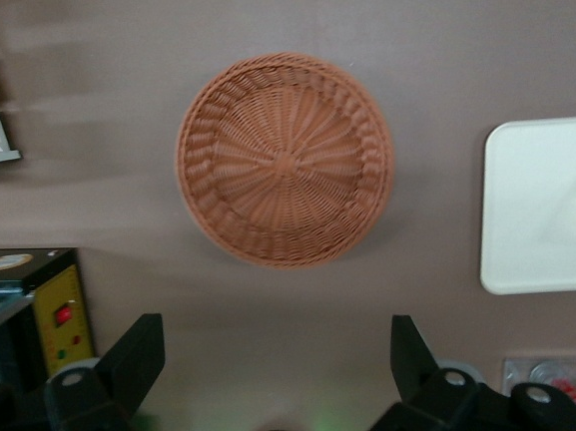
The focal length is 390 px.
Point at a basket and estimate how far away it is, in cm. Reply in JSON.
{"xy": [285, 161], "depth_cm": 56.1}
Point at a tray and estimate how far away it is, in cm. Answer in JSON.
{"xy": [546, 207], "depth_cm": 57.2}
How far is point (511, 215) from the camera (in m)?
0.578
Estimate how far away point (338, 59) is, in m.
0.533
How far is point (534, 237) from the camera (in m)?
0.585
